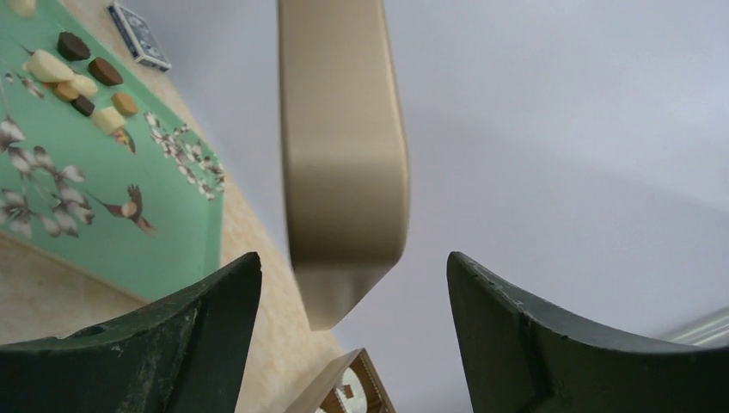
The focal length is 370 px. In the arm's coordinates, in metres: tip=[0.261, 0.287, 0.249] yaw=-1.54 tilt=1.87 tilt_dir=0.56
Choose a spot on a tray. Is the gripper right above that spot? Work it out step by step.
Tray: pixel (74, 200)
Going straight down, the gripper lands: below the picture
Offset right in the picture ≈ -0.114 m
Offset up in the picture ≈ 0.178 m
Picture right, in the arm's axes = (cos(yaw), sin(yaw)) = (cos(-1.54), sin(-1.54)) = (0.031, -1.000)
Picture up, in the arm's axes = (-sin(yaw), cos(yaw)) = (1.000, 0.031)
Move = offset right × picture right + offset up × picture up = -0.114 × (0.031, -1.000) + 0.178 × (1.000, 0.031) = (0.174, 0.120) m
New position = tip + move = (0.261, 0.287) + (0.174, 0.120) = (0.435, 0.407) m
Distance to move = √(0.174² + 0.120²) = 0.211 m
Lined up (within 0.02 m)? 0.211 ≥ 0.02, so no
